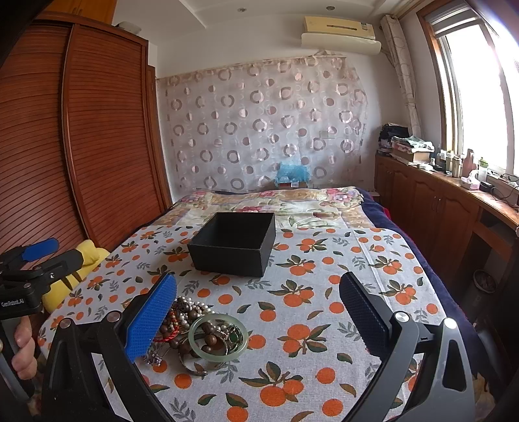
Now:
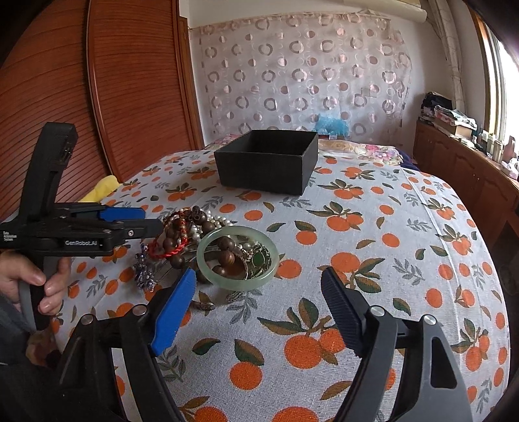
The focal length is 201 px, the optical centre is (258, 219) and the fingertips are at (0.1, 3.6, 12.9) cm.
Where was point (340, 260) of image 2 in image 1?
[294, 331]
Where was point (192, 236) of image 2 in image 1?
[181, 322]
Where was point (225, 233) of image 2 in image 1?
[206, 319]
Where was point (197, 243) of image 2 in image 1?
[186, 328]
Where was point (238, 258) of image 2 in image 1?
[219, 338]
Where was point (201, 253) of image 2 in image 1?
[192, 337]
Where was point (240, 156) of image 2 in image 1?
[209, 249]
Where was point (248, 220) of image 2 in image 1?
[221, 304]
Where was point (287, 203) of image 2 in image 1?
[251, 285]
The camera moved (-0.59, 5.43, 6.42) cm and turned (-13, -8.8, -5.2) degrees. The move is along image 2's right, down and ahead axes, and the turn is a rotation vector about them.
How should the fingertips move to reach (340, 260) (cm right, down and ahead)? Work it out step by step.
In image 1: (294, 331)
Lens distortion: too large to triangulate
Estimated depth ≈ 17.0 cm
Right of the camera ≈ 7.5 cm
Down from the camera ≈ 3.8 cm
From the fingertips = (right, down, depth) - fingertips = (7.5, 3.8, 17.0) - (0.1, 3.6, 12.9) = (7.4, 0.2, 4.1) cm
Between the fingers? no
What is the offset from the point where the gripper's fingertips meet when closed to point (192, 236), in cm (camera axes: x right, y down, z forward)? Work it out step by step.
In image 1: (181, 322)
Lens distortion: too large to triangulate
Estimated depth ≈ 19.2 cm
Right of the camera ≈ -6.6 cm
Down from the camera ≈ 1.8 cm
From the fingertips = (right, down, depth) - fingertips = (-6.6, 1.8, 19.2) - (0.1, 3.6, 12.9) = (-6.7, -1.8, 6.3) cm
Between the fingers? no
